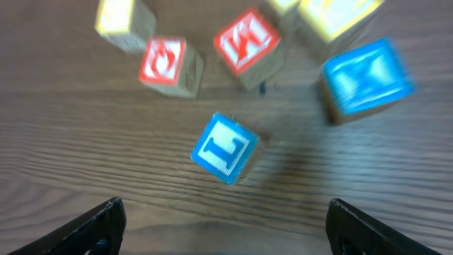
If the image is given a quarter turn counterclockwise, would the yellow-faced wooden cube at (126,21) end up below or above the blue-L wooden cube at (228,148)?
below
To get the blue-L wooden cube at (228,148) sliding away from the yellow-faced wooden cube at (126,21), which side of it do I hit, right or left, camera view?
left
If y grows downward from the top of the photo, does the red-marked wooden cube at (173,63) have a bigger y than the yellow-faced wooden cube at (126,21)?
yes
